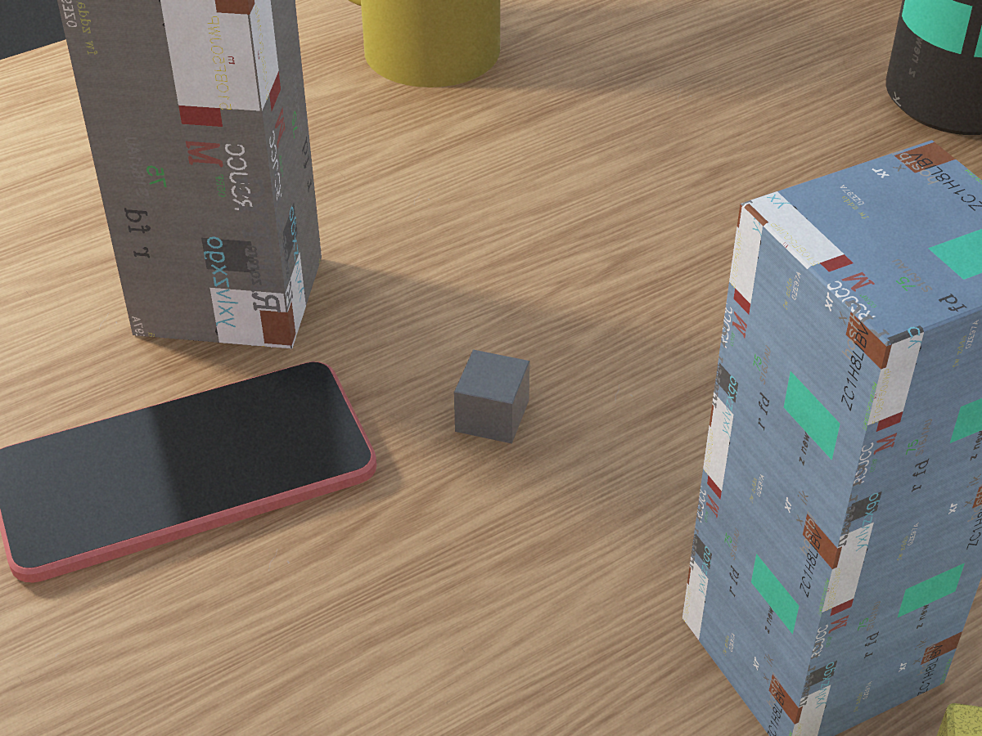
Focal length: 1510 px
**Which has the lower depth value, the block @ <492, 396> or the surface at <812, 554>?
A. the surface at <812, 554>
B. the block @ <492, 396>**
A. the surface at <812, 554>

**Can you tell me which is farther away, the surface at <686, 556> or the box @ <845, 445>?
A. the box @ <845, 445>
B. the surface at <686, 556>**
B. the surface at <686, 556>

**Quick one: the surface at <885, 32> or the surface at <270, 317>, which is farther out from the camera?
A. the surface at <885, 32>
B. the surface at <270, 317>**
A. the surface at <885, 32>

